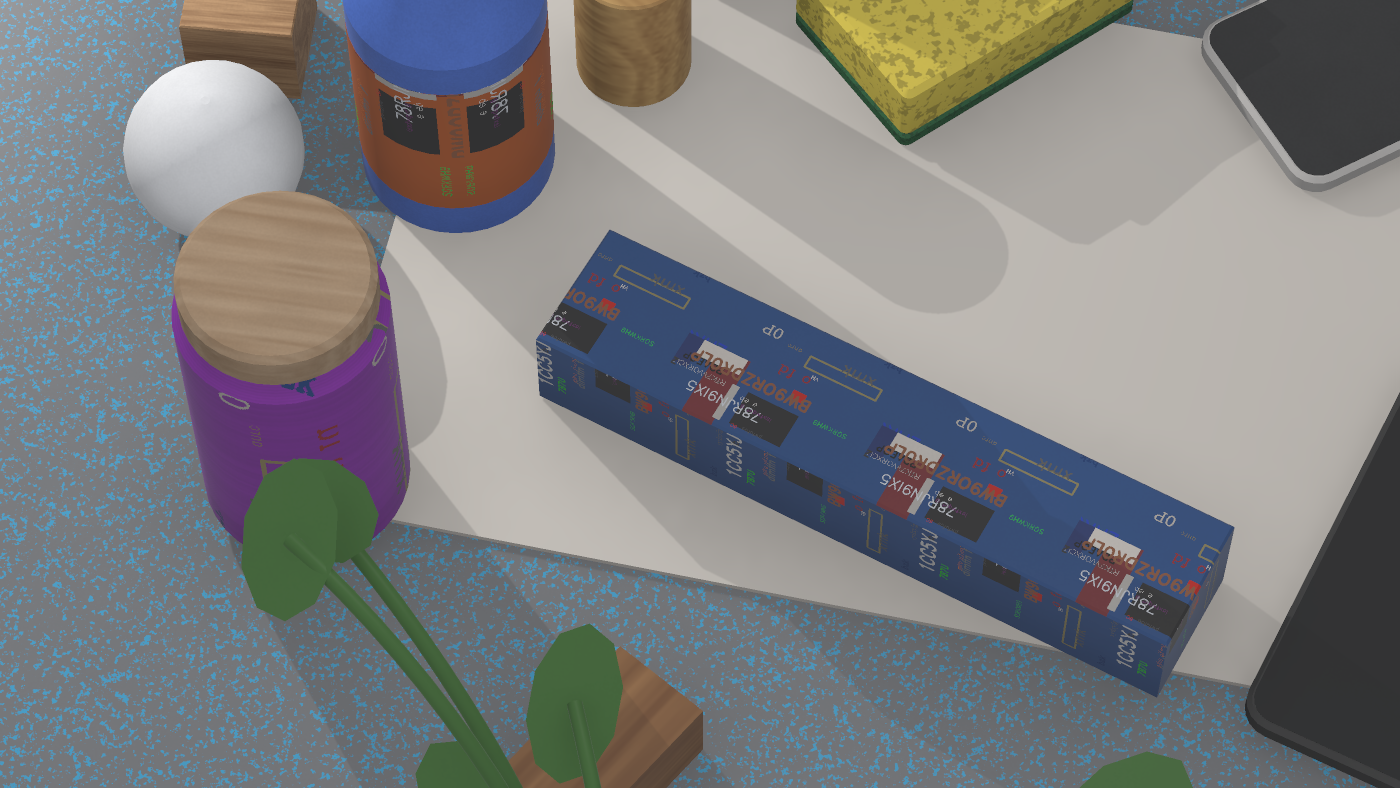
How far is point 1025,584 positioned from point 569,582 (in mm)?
141

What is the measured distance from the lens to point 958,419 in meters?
1.33

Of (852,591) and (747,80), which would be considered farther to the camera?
(747,80)

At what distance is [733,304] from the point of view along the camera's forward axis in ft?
4.43

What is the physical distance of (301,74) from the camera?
56.33 inches

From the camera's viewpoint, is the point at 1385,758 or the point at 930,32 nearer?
the point at 1385,758

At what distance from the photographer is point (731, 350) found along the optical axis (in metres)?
1.34

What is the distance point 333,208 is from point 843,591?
0.20 meters

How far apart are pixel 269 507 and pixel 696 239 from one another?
40.6cm

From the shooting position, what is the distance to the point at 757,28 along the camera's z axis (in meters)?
1.45

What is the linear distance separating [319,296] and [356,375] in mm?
26

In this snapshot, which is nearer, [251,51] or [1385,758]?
[1385,758]

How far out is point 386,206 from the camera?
1.41m

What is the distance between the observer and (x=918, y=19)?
55.54 inches

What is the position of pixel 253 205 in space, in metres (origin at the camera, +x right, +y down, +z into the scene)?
(-0.128, -0.054, 1.267)

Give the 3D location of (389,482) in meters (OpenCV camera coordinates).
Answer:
(-0.093, 0.027, 1.330)

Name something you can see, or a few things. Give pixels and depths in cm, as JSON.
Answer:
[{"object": "box", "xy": [884, 461], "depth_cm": 132.4}, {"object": "ball", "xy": [210, 141], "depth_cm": 136.3}]

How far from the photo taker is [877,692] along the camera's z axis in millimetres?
1329
